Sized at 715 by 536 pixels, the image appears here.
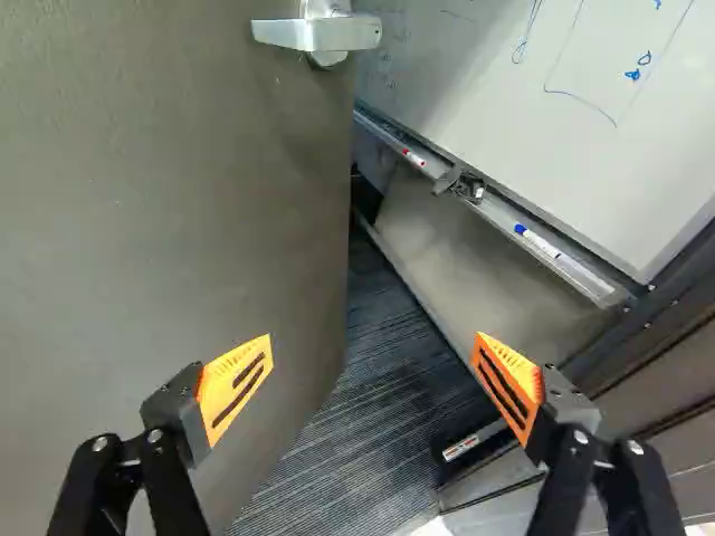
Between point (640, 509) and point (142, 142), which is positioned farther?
point (142, 142)

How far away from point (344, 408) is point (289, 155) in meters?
0.896

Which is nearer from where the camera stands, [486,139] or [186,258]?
[186,258]

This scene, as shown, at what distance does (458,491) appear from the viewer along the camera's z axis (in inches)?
27.13

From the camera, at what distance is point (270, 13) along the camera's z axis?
10.31 inches

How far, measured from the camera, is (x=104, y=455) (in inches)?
3.62

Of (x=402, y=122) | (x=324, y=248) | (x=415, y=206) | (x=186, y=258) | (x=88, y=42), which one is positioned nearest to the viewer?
(x=88, y=42)

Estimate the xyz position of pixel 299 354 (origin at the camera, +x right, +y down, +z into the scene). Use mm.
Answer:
(-165, 186, 649)

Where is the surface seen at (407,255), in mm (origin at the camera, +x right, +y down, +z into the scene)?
(214, -125, 1438)

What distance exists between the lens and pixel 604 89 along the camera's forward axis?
463mm

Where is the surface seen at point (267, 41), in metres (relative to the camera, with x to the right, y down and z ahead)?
(-0.096, -0.228, 0.253)

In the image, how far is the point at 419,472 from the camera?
86.4cm

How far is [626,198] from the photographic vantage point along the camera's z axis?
481 millimetres

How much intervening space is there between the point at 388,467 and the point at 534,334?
0.653 m

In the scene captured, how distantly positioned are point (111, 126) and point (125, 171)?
34mm

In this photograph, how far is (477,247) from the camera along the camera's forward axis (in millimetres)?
1005

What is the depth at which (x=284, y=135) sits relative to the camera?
34.1 centimetres

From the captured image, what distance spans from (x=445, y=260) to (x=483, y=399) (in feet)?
1.913

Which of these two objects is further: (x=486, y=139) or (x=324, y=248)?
(x=486, y=139)

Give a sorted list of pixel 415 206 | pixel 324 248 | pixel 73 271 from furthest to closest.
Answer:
pixel 415 206, pixel 324 248, pixel 73 271

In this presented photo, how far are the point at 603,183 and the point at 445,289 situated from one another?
742 mm

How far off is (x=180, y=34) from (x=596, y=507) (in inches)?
26.94

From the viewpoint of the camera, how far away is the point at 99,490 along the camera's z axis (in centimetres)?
8.2
